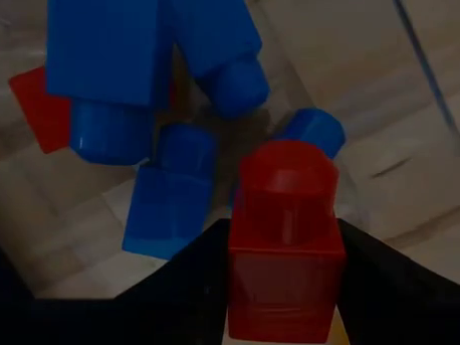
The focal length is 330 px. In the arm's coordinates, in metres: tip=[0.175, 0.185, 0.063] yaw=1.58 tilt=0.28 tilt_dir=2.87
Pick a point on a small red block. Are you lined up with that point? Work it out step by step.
Small red block: pixel (284, 248)
Where the gripper would land: (284, 236)
Error right in the picture ≈ -0.005 m
Error up in the picture ≈ 0.004 m
Picture right, in the arm's axes = (cos(yaw), sin(yaw)) = (cos(1.58), sin(1.58)) = (-0.009, 1.000)
Picture up, in the arm's axes = (-sin(yaw), cos(yaw)) = (-1.000, -0.009)
Move = error right × picture right + error up × picture up = -0.005 × (-0.009, 1.000) + 0.004 × (-1.000, -0.009) = (-0.004, -0.005) m
New position = tip + move = (0.175, 0.185) + (-0.004, -0.005) = (0.171, 0.180) m
Distance to move = √((-0.004)² + (-0.005)²) = 0.006 m
Lined up (within 0.02 m)? 0.006 < 0.02, so yes
